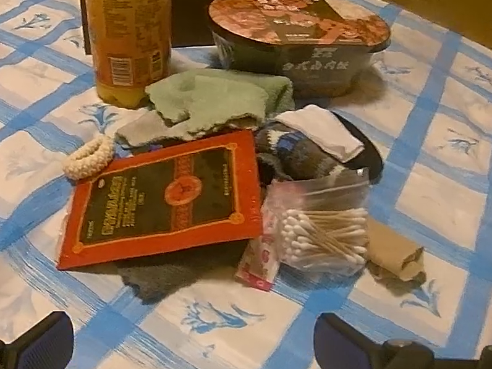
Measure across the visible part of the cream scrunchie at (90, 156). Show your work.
Actual span ≈ 5.2 cm
Edge pixels: (67, 176), (114, 141)
Apparent span = √((114 − 67)² + (176 − 141)²) = 59 px
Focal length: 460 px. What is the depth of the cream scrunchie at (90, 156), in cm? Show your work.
Distance from the camera = focal length × actual span ÷ apparent span = 460 × 5.2 ÷ 59 = 40.5 cm
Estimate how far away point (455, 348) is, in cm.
30.9
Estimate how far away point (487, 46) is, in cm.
65.4
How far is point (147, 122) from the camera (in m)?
0.44
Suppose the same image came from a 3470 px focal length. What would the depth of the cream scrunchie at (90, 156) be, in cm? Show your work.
Distance from the camera = focal length × actual span ÷ apparent span = 3470 × 5.2 ÷ 59 = 305.8 cm
